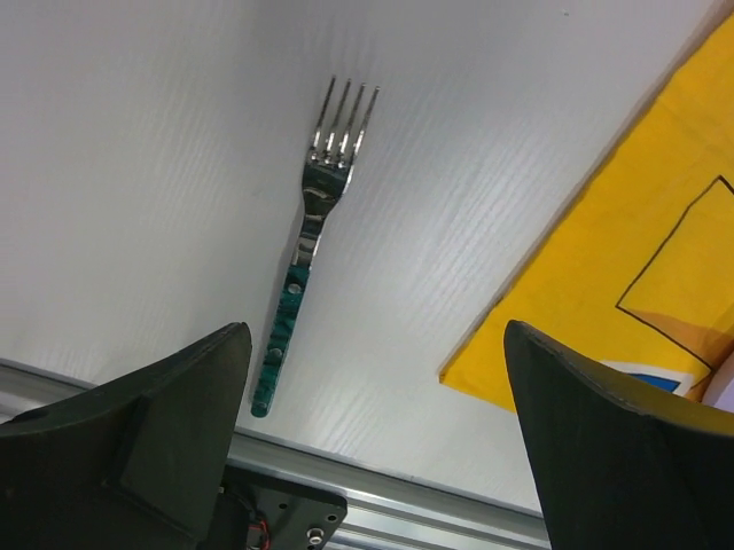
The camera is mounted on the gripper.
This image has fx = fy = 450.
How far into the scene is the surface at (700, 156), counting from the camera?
About 0.236 metres
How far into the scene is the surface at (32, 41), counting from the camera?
About 0.192 metres
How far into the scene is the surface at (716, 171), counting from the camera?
About 0.241 metres
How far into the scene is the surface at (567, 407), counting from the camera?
About 0.099 metres
